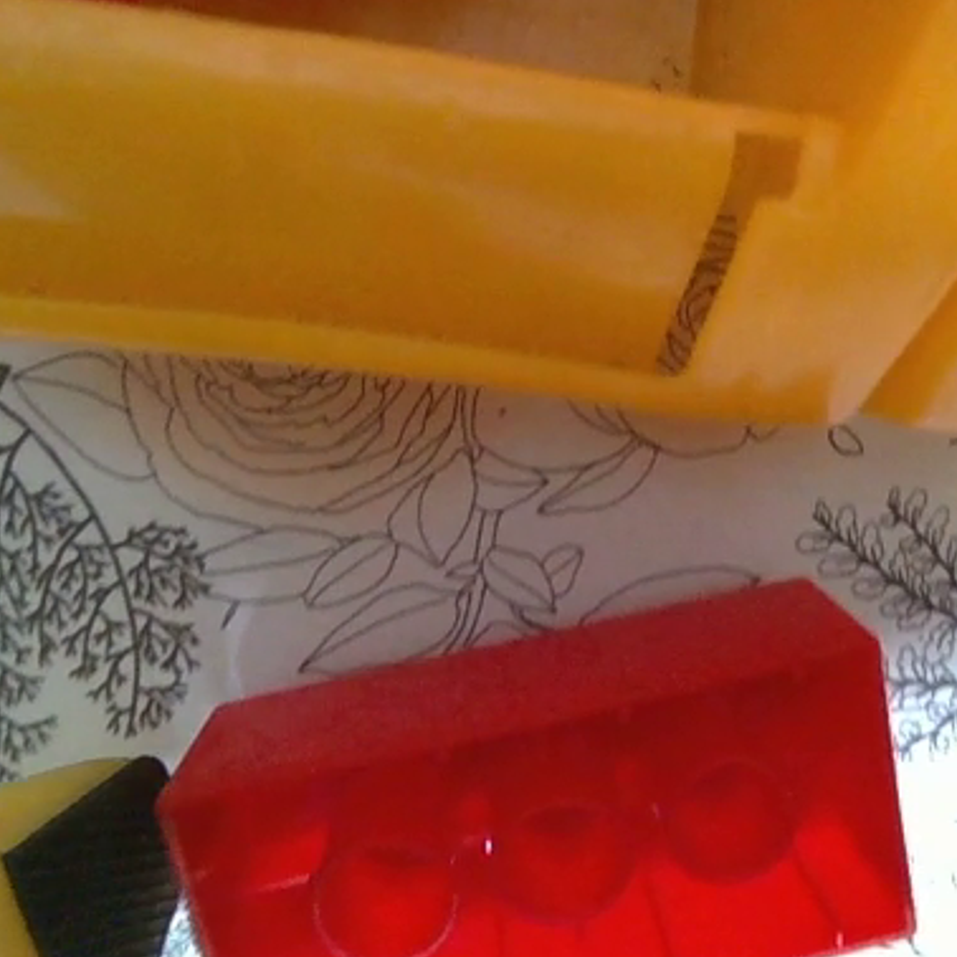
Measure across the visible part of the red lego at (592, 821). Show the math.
True span ≈ 6.4 cm
Endpoints: (191, 910), (893, 755)
Span in the image = √((893 - 191)² + (910 - 755)²) = 719 px
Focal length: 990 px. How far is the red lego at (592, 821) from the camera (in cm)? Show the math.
Distance = focal length × true span / span in the image = 990 × 6.4 / 719 = 8.8 cm
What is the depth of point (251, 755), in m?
0.090
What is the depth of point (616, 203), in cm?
6.1
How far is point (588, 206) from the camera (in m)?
0.061
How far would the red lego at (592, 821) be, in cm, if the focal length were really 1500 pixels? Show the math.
Distance = focal length × true span / span in the image = 1500 × 6.4 / 719 = 13.4 cm
